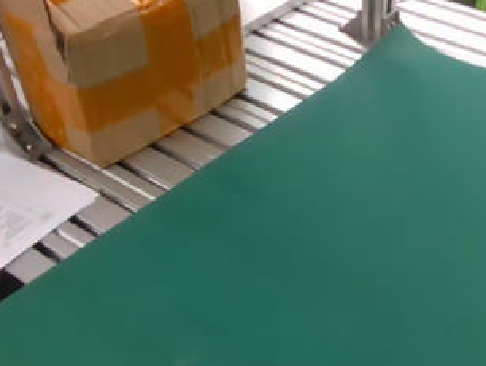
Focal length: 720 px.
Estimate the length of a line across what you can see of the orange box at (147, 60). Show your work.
Physical size ≈ 22.0 cm
Edges: (15, 60), (242, 60)
Size in pixels = 242 − 15 = 227 px
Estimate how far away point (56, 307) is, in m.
0.558
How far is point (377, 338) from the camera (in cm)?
53.6
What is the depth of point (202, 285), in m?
0.574
